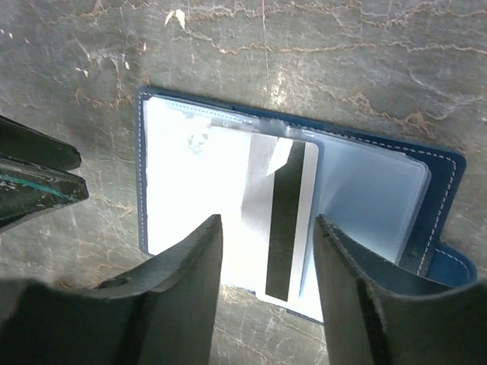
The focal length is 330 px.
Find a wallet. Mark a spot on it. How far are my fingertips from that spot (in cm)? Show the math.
Where the fingertips would meet: at (268, 220), depth ≈ 15.0 cm
Wallet: at (260, 166), depth ≈ 15.2 cm
Ahead = object depth − fingertip depth = 15.2 − 15.0 = 0.2 cm
Right of the fingertips ≈ -0.3 cm
Down from the fingertips ≈ -2.4 cm
Total distance = √(ahead² + right² + down²) = √(0.2² + (-0.3)² + (-2.4)²) = 2.4 cm
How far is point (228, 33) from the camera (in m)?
0.149
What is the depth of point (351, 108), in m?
0.139
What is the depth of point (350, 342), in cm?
8.1
